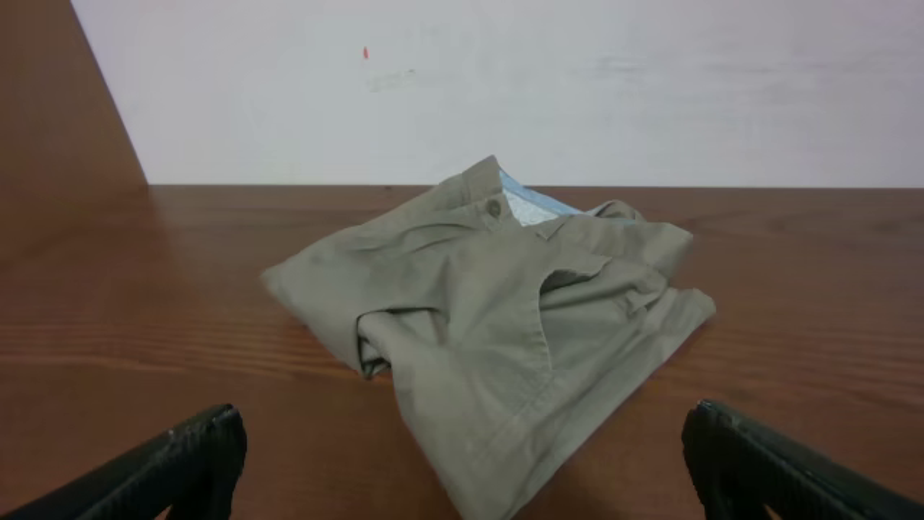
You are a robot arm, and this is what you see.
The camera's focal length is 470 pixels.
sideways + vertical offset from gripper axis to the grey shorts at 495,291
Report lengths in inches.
The gripper should go 0.8 inches to the right and 3.6 inches down.
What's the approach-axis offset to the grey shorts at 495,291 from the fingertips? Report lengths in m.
0.215 metres forward.
